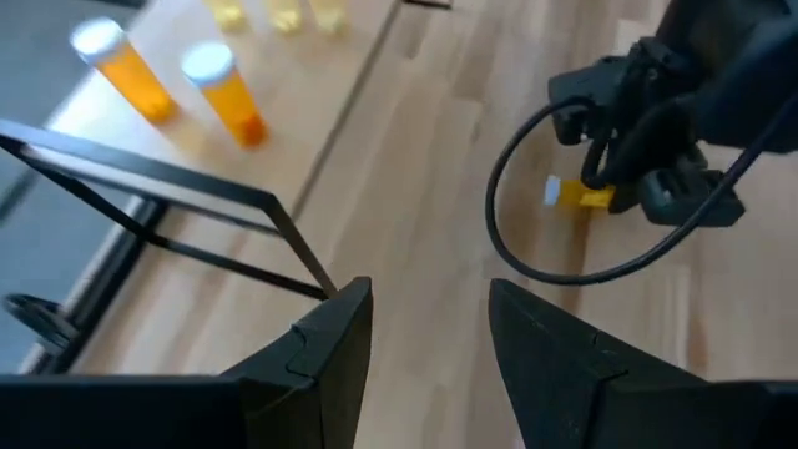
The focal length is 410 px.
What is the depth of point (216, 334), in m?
0.356
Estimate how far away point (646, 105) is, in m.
0.254
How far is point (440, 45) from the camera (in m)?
0.489
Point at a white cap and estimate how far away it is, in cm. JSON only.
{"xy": [208, 60], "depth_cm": 20.5}
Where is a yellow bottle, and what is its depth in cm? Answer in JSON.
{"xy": [101, 44], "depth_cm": 21.4}
